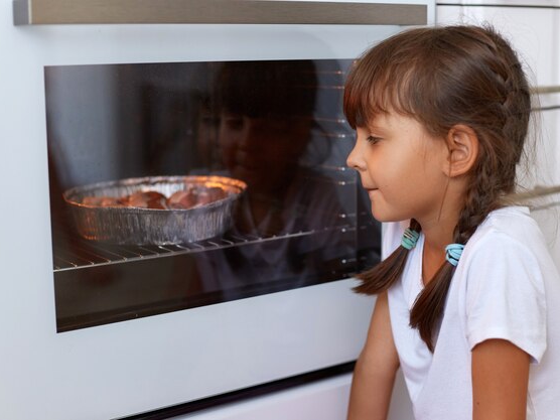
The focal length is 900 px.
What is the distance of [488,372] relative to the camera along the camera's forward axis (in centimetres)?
107

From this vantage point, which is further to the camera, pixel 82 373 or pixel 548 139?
pixel 548 139

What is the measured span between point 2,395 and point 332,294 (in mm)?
501

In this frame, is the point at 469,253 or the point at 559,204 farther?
the point at 559,204

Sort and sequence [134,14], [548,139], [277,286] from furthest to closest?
[548,139]
[277,286]
[134,14]

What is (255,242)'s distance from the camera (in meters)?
1.30

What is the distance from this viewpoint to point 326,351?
134cm

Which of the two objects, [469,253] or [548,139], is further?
[548,139]

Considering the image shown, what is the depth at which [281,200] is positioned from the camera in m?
1.33

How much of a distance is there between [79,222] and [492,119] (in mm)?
529

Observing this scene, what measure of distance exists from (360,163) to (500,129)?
0.59ft

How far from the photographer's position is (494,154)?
112cm

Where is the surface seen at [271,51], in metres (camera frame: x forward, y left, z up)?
(1.18, 0.01, 0.21)

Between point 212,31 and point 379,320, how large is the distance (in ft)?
1.64

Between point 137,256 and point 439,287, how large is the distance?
402mm

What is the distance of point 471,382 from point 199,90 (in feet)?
1.69

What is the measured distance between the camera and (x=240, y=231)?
1.32 meters

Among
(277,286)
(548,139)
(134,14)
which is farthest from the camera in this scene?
(548,139)

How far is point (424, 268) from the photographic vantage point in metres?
1.27

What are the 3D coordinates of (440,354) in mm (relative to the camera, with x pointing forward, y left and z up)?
(1187, -213, -191)

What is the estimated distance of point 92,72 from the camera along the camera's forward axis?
1.07 metres

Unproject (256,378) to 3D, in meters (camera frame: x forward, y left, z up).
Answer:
(1.26, 0.03, -0.24)

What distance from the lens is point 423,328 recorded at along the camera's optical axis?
47.9 inches
